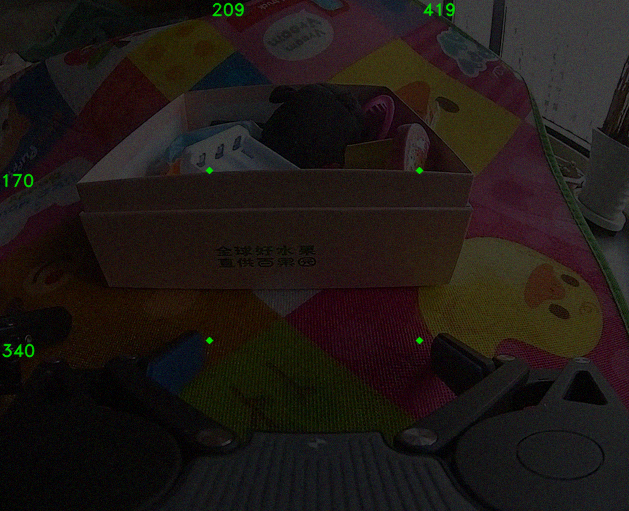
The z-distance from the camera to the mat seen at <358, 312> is 17.3 centimetres.
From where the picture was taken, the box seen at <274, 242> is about 16.5 centimetres away.
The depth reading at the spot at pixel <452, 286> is 18.8 centimetres.
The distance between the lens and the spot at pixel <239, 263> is 17.3 centimetres.
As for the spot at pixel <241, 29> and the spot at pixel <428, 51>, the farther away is the spot at pixel <428, 51>.
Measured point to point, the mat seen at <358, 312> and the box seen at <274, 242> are 5.5 centimetres apart.
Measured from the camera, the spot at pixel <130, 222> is 15.3 centimetres away.
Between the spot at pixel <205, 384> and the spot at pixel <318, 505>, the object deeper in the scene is the spot at pixel <205, 384>.
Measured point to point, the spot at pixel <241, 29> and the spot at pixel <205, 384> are 38.7 centimetres apart.
